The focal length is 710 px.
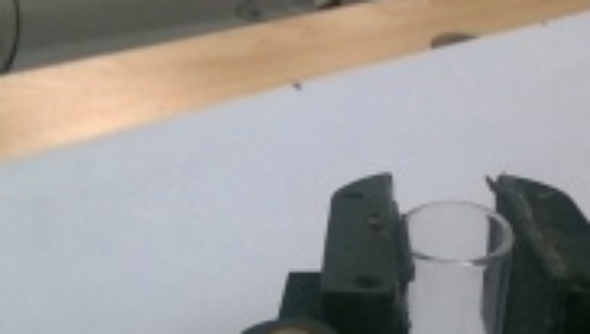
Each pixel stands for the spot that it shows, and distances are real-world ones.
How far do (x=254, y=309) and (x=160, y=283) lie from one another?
38mm

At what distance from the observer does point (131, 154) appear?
1.104 feet

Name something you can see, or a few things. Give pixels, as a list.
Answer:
- clear glass tube (445, 325)

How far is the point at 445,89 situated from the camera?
15.85 inches

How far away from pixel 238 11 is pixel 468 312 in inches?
72.24

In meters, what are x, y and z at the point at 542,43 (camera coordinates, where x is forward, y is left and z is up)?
(0.455, -0.163, 0.081)

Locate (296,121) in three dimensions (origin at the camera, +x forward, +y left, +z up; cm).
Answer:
(36.5, -0.2, 2.3)

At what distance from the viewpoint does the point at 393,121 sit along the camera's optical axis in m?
0.372

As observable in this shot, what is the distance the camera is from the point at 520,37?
460 millimetres

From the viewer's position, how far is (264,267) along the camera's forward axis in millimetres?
284

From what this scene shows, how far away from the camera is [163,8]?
186.6 cm

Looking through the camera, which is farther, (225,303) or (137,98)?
(137,98)

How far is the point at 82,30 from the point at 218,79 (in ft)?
4.655

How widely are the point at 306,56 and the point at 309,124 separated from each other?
0.351 feet

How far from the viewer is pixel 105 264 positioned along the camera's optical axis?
0.281 m

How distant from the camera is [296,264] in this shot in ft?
0.941

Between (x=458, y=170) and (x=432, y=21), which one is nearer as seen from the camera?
(x=458, y=170)

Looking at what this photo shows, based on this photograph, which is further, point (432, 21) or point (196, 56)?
point (432, 21)
